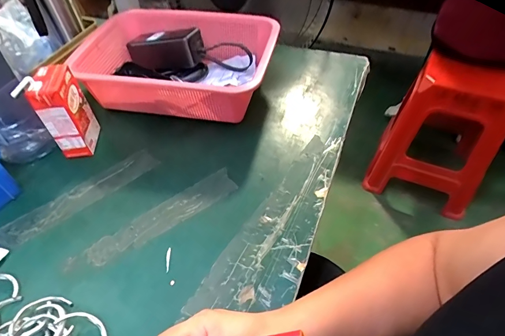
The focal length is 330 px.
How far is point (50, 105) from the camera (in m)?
0.435
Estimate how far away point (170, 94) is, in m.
0.501
